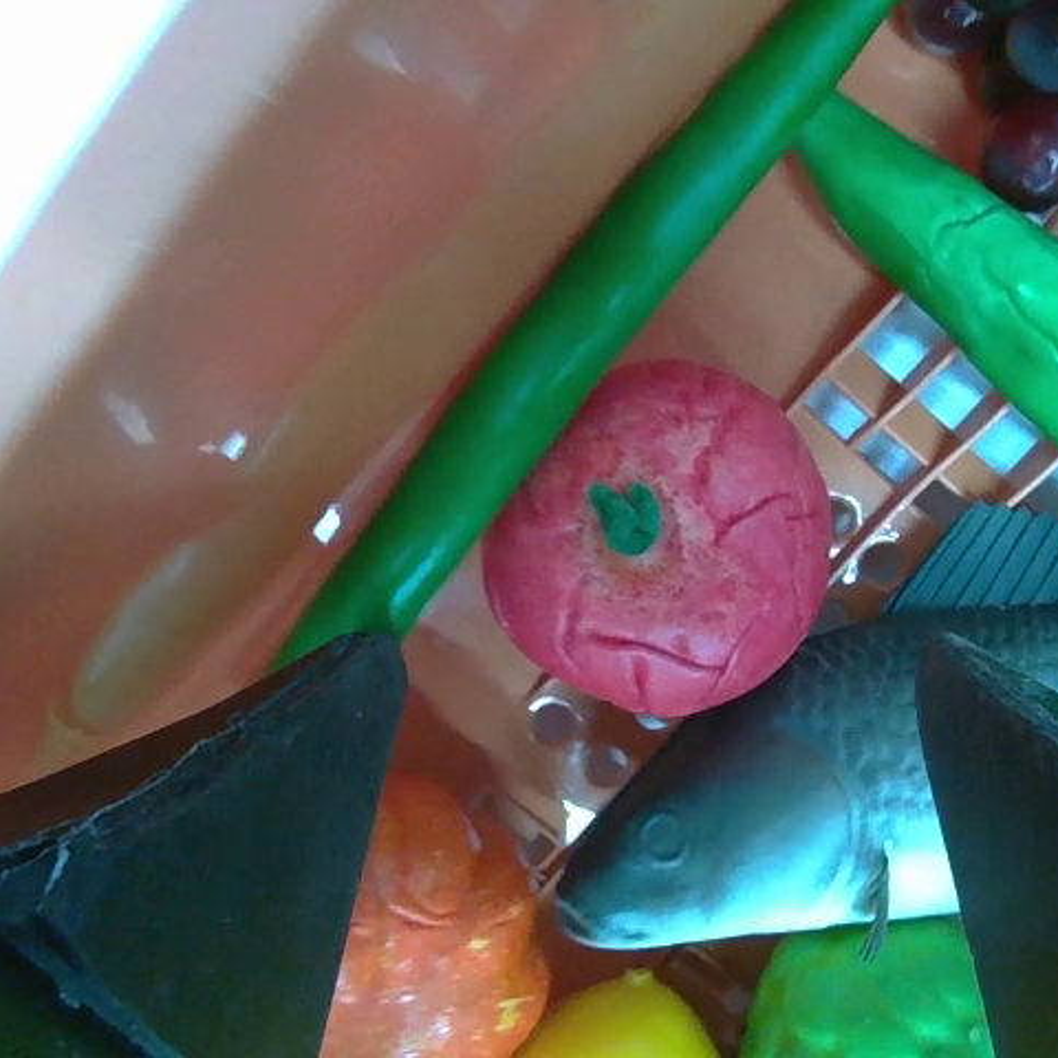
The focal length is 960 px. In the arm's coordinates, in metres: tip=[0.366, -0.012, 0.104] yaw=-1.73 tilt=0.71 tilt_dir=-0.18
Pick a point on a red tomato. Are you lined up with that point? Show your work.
Red tomato: at (660, 538)
Where the gripper would land if lowered vertically: (646, 629)
Offset right in the image ≈ 0.002 m
Offset up in the image ≈ 0.017 m
Image right, in the arm's axes = (cos(yaw), sin(yaw)) = (cos(-1.73), sin(-1.73)) = (-0.159, -0.987)
Image up, in the arm's axes = (-sin(yaw), cos(yaw)) = (0.987, -0.159)
Move = offset right · image right + offset up · image up = 0.002 · (-0.159, -0.987) + 0.017 · (0.987, -0.159) = (0.016, -0.005) m
Target = tip + move = (0.366, -0.012) + (0.016, -0.005) = (0.382, -0.017) m
Distance to move = √(0.016² + (-0.005)²) = 0.017 m
Lined up (within 0.02 m)? 0.017 < 0.02, so yes
